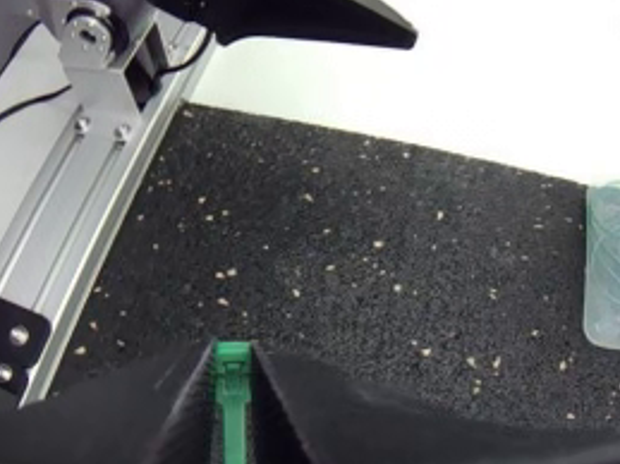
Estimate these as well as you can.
The distance from the camera to the surface at (111, 197) is 15.2 in.
The estimated distance from the surface at (381, 276) to the surface at (111, 197) is 8.1 in.
The distance separating the surface at (180, 32) and the surface at (156, 211) is roughly 7.2 in.
The surface at (87, 297) appears at a camera distance of 14.7 in.
The surface at (446, 429) and the surface at (87, 297) sit about 14.4 in from each other.
From the look of it, the surface at (87, 135) is 16.4 in from the camera.
Measured from the camera, the surface at (180, 32) sits behind the surface at (446, 429) by 16.5 in.
